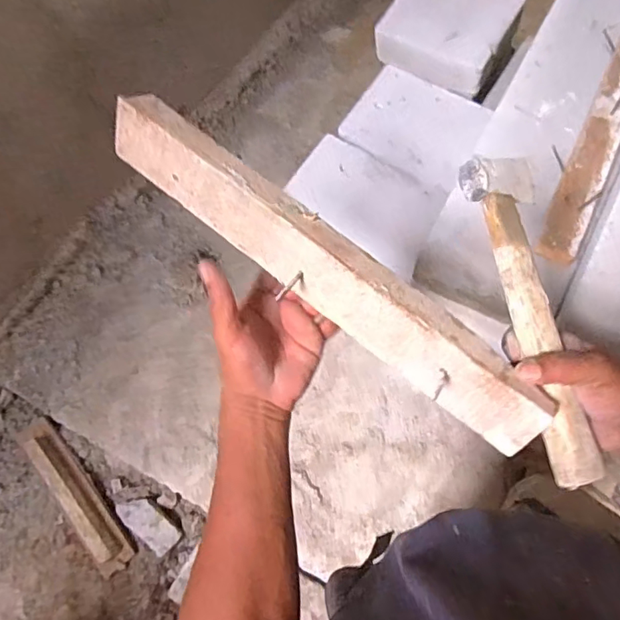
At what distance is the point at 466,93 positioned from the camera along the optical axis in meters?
0.899

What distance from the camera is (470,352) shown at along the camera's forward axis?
0.371 m

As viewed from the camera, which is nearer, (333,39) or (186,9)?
(186,9)

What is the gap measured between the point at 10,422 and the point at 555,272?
4.520 ft

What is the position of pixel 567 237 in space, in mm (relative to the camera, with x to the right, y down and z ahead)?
(321, -90, 622)

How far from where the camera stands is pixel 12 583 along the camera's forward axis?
4.050 feet

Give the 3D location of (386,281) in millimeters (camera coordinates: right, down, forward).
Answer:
(60, -22, 394)

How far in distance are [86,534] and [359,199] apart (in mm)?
994

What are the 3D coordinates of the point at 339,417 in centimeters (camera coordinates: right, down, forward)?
(7.9, 27.3, 130.4)

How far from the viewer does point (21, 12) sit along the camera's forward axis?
3.964ft

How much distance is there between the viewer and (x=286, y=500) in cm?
41.4

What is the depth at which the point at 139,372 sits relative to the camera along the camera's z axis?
54.62 inches

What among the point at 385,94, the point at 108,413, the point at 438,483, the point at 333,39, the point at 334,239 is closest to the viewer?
the point at 334,239

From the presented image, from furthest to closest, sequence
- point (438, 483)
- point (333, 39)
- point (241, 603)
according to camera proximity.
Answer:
1. point (333, 39)
2. point (438, 483)
3. point (241, 603)

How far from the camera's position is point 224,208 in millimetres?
435

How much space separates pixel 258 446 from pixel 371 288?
0.157m

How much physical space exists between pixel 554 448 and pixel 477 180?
0.216 meters

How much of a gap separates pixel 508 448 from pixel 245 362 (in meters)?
0.215

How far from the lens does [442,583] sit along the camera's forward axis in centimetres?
34.6

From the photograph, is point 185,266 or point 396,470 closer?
point 396,470

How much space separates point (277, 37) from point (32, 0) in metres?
0.681

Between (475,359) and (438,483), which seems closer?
(475,359)

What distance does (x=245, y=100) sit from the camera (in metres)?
1.619
